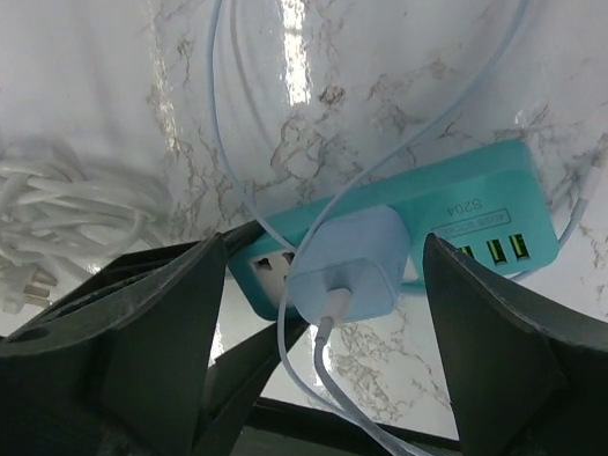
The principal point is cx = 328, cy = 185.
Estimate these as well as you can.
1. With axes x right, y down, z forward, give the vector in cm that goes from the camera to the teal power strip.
(6.4, 0.7, 18.9)
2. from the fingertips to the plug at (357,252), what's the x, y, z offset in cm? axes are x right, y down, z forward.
(1.3, 0.4, 2.0)
